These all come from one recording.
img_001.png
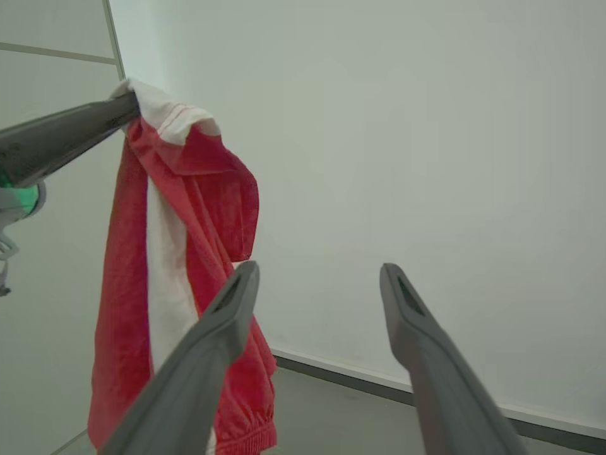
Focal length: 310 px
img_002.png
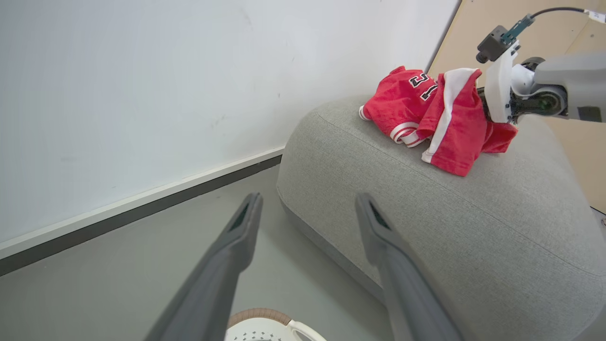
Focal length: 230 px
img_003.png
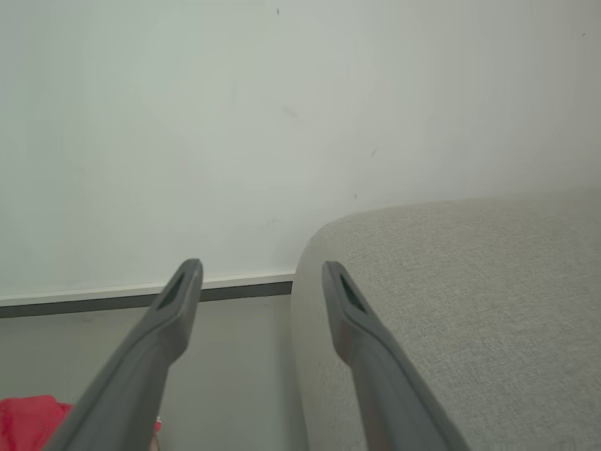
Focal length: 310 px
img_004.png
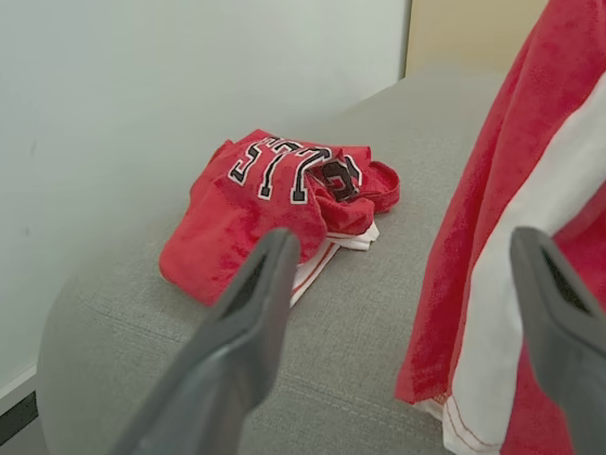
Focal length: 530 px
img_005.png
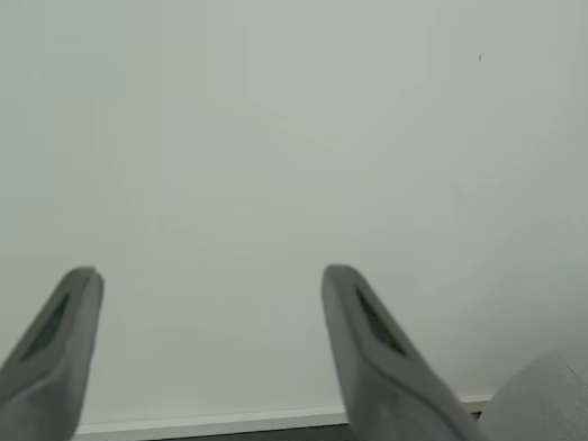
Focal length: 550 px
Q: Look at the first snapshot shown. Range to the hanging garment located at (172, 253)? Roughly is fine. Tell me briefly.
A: Roughly 184 mm.
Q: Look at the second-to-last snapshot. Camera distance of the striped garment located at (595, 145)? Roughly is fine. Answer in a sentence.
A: It's roughly 173 mm from the lens.
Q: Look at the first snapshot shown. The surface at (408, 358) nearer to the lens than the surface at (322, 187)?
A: yep
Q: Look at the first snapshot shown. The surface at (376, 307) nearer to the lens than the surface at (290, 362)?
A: yep
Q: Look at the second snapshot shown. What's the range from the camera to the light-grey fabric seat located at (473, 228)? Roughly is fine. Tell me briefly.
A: About 312 mm from the camera.
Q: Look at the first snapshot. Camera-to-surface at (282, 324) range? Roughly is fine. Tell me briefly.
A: About 896 mm.
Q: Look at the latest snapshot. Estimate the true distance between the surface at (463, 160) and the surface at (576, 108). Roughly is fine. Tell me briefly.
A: Roughly 173 mm in a straight line.
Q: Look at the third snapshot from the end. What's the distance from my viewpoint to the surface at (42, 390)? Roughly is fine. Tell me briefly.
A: About 524 mm.
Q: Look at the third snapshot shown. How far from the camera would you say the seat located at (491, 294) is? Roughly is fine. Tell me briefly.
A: Somewhere near 264 mm.
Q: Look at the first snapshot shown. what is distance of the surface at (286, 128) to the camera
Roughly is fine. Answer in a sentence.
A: That's 716 mm.
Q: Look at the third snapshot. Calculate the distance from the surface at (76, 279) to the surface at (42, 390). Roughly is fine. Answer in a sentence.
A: It comes to 253 mm.
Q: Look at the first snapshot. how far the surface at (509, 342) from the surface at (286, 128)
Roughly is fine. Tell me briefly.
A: 652 mm
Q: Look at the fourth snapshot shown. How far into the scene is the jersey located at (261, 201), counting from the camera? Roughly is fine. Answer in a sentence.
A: I'd say 419 mm.
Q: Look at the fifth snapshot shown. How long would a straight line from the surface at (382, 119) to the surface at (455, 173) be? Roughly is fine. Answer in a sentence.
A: They're about 143 mm apart.
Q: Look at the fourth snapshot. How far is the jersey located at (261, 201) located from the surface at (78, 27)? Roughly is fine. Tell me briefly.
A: Close to 416 mm.
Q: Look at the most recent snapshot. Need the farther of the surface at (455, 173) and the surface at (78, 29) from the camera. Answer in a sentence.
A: That would be the surface at (455, 173).
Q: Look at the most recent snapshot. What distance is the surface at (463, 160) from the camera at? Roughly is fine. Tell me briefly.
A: 763 mm or so.
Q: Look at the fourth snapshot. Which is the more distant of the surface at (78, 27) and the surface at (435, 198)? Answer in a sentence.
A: The surface at (78, 27) is the more distant one.
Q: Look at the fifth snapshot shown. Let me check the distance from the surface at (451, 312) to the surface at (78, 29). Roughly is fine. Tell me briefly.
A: Roughly 655 mm.
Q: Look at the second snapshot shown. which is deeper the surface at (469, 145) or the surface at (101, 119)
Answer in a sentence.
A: It would be the surface at (101, 119).
